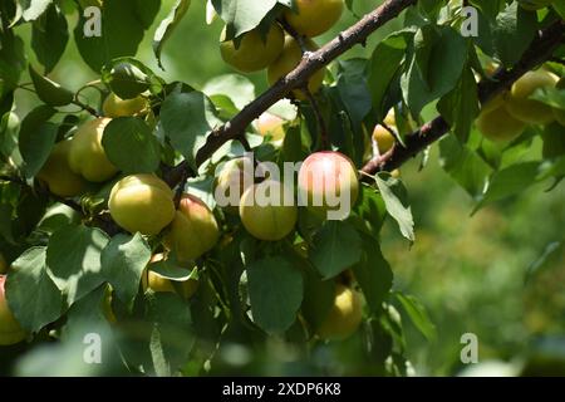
Query: Tell me the distance between the green leaf seen at (436, 69) and point (308, 303). In metres, please.
Result: 0.184
Query: Calculate the distance from the thin twig seen at (318, 118) to the green unripe apricot seen at (192, 230). In metres, please.
Result: 0.119
Query: the depth at the thin twig seen at (318, 118) in metres?
Result: 1.114
Query: Tell me the distance from the camera to the green leaf seen at (436, 69). In metres, please.
Result: 1.078
